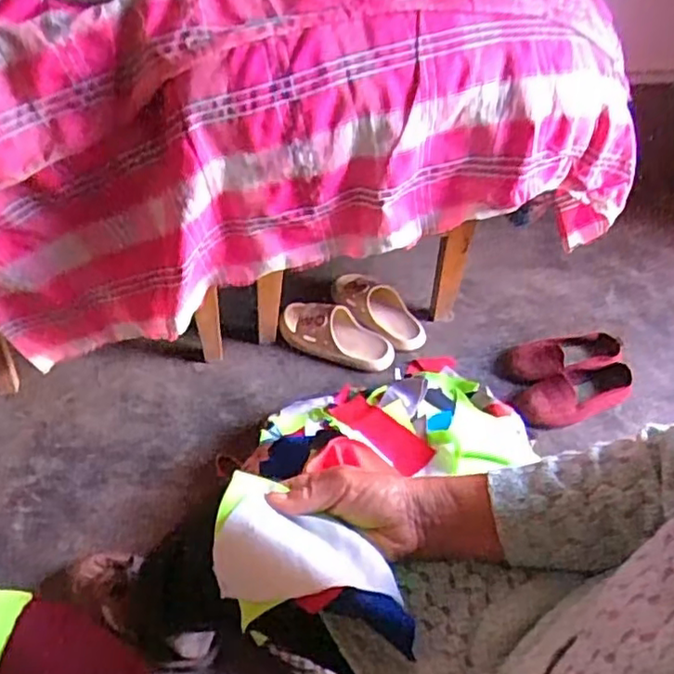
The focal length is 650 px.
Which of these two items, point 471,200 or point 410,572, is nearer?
point 410,572

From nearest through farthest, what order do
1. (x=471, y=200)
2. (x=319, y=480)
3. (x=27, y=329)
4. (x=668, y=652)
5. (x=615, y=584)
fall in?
(x=668, y=652) < (x=615, y=584) < (x=319, y=480) < (x=471, y=200) < (x=27, y=329)

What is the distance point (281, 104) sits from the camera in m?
0.75

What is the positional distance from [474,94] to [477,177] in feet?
0.36

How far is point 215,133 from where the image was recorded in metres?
0.77

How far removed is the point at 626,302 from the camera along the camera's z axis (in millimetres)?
1351

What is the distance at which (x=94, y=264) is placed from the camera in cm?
90.7

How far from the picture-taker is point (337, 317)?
1.17 m

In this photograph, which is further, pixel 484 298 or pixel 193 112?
pixel 484 298

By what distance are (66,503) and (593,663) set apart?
0.83 metres

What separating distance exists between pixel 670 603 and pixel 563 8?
81.4cm

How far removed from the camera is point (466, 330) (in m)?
1.26

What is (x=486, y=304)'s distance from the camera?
1323mm

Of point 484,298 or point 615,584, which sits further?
point 484,298

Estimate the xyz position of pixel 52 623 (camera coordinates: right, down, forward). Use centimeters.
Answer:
(-20.0, 20.1, 45.6)

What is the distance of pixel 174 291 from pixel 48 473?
33.8 centimetres

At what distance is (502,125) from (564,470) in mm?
518

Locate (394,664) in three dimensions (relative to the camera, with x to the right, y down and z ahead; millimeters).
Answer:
(39, 226, 449)

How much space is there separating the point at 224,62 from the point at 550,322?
0.82 m

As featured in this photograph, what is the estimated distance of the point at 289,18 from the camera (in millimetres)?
746

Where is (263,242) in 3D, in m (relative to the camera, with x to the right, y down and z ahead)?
(-0.101, -0.128, 0.885)

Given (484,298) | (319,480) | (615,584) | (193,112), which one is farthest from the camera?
(484,298)

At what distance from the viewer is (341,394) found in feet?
3.40
